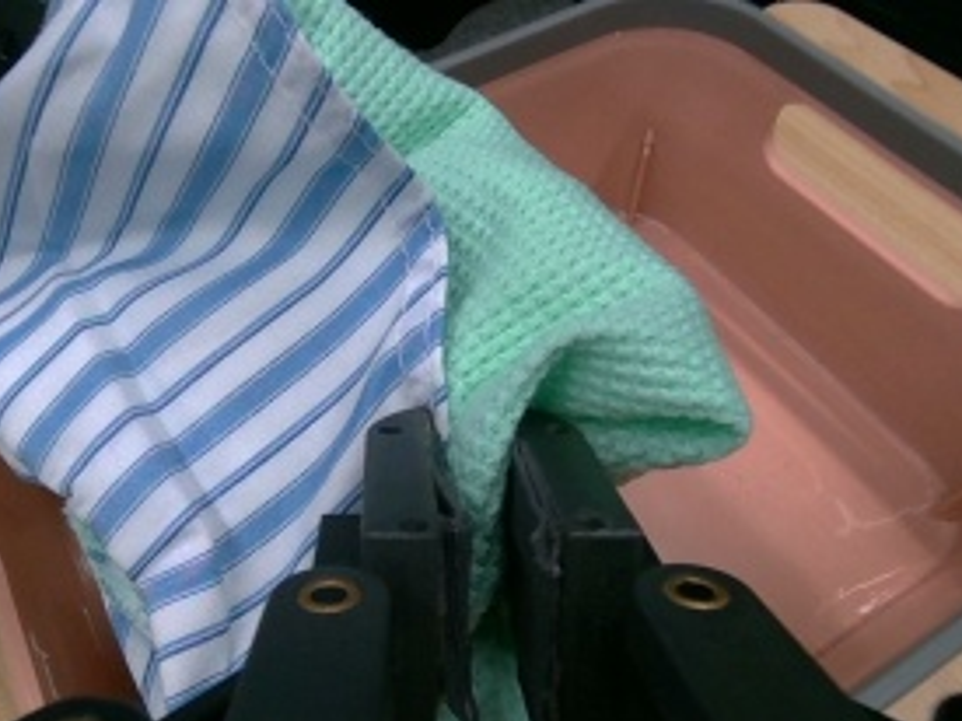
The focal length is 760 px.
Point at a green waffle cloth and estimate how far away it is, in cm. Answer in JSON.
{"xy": [582, 341], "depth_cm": 8.6}
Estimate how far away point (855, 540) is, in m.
0.230
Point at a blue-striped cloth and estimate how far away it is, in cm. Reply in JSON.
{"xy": [152, 271], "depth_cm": 11.1}
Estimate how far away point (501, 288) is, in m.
0.092
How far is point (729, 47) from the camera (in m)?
0.239
